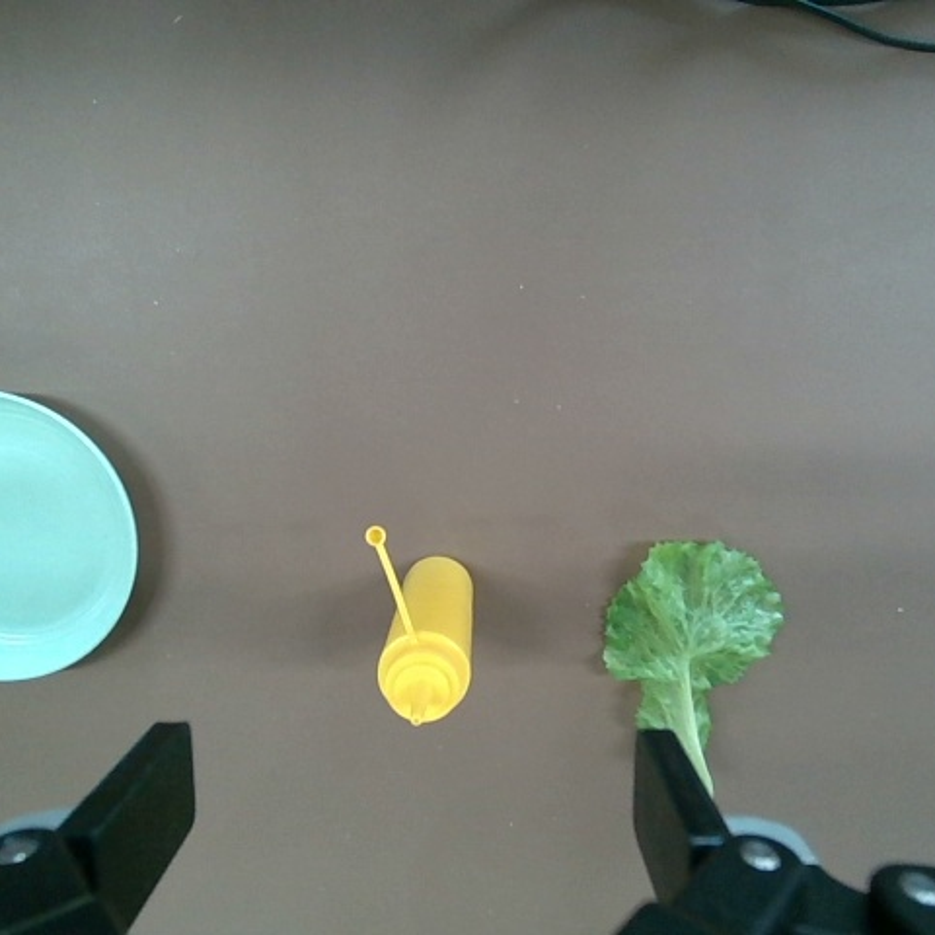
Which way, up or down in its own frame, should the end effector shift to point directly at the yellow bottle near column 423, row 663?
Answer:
In the gripper's own frame, the vertical direction toward the yellow bottle near column 423, row 663 is down.
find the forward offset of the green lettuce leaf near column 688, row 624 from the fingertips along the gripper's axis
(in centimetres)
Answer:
Looking down the gripper's axis, the fingertips are behind the green lettuce leaf near column 688, row 624 by 32.9 centimetres.
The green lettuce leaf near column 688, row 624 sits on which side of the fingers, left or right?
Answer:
Horizontally, the green lettuce leaf near column 688, row 624 is offset from the gripper to the right.
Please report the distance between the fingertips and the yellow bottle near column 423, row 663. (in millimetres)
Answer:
From the fingertips, the distance to the yellow bottle near column 423, row 663 comes to 212 millimetres.
